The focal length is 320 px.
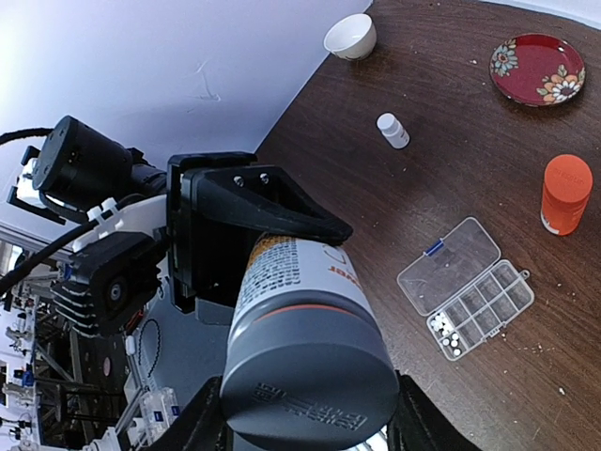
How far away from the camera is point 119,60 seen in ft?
1.666

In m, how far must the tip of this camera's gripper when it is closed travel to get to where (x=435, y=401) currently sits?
0.332

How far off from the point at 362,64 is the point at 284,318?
653 mm

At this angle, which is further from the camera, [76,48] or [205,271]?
[76,48]

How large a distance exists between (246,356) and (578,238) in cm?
40.2

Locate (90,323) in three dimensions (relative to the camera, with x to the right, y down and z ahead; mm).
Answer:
(-87, 41, 104)

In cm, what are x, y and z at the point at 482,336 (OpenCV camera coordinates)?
(20.9, 13.4, 31.9)

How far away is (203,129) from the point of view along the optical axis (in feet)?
2.271

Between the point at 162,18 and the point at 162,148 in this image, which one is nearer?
the point at 162,18

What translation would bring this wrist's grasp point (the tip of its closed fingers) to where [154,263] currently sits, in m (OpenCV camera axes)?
(-0.076, -0.034, 0.052)

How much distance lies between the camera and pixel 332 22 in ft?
2.327

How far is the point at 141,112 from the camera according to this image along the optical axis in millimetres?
591

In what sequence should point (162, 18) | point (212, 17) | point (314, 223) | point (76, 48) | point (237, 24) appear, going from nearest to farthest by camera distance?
point (314, 223), point (76, 48), point (162, 18), point (212, 17), point (237, 24)

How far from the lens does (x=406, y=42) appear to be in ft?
1.816

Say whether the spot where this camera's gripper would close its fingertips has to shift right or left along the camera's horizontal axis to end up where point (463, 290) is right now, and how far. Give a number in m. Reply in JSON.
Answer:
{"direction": "right", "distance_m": 0.193}

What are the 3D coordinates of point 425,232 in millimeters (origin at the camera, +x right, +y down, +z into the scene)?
(167, 13, 419)

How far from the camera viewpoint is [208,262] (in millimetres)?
175

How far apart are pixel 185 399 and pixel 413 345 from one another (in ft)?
1.728

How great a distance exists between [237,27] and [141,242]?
2.125ft

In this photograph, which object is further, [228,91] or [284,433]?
[228,91]

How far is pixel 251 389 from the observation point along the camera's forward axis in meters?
0.074

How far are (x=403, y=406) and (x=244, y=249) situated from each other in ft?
0.432

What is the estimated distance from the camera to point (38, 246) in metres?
0.565

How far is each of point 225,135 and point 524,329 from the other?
70.7cm

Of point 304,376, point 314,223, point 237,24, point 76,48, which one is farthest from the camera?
point 237,24

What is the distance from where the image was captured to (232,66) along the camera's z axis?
2.125 ft

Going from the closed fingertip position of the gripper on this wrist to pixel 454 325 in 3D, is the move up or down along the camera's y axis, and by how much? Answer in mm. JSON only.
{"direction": "down", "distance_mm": 71}
